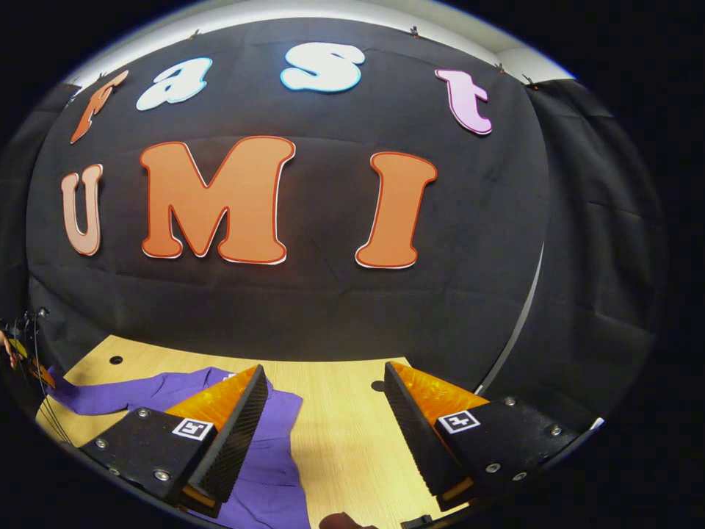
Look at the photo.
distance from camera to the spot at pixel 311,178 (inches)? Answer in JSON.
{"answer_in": 17.3}
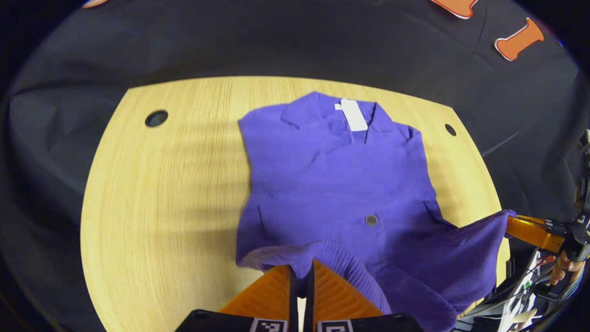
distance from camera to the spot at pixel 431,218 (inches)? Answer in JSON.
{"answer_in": 14.6}
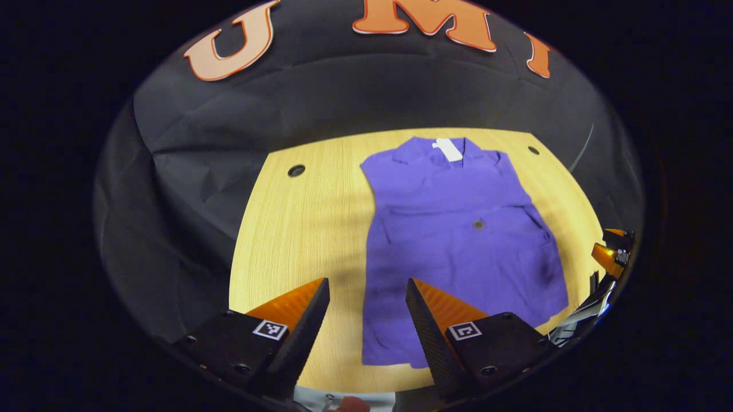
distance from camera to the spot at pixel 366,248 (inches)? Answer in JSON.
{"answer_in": 13.1}
